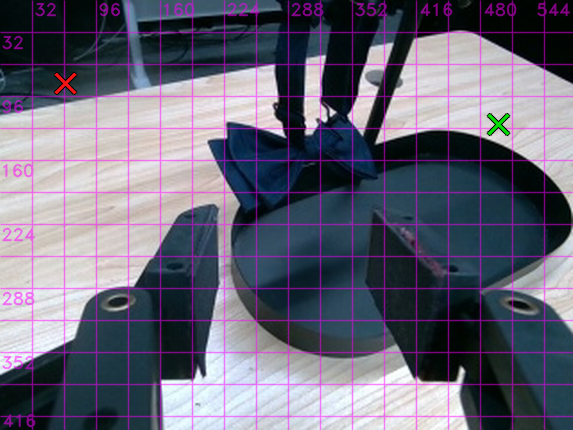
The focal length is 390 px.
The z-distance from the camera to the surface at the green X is 0.48 m.
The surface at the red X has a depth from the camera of 1.55 m.
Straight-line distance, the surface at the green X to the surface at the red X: 1.65 m.
